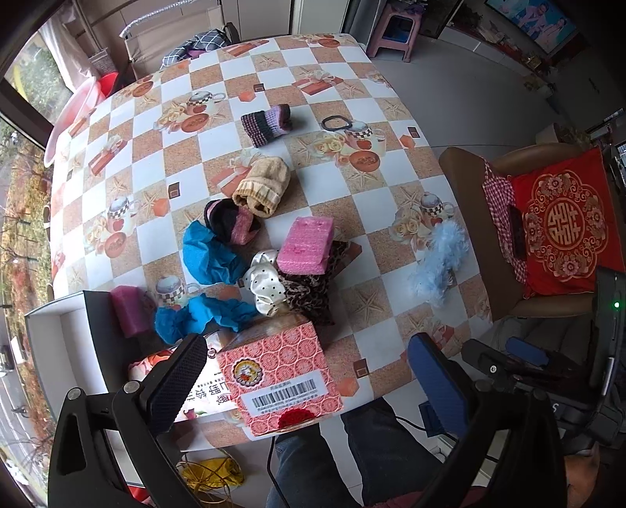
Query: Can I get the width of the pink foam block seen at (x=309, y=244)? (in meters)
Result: 0.047
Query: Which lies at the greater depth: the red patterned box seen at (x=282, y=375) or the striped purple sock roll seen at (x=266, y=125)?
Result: striped purple sock roll
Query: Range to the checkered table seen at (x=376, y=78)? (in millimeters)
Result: 376
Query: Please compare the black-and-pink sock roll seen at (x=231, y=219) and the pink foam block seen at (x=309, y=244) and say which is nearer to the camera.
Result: pink foam block
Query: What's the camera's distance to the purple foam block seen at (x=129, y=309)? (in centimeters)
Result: 25.0
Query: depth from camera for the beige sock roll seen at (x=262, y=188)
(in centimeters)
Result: 26.9
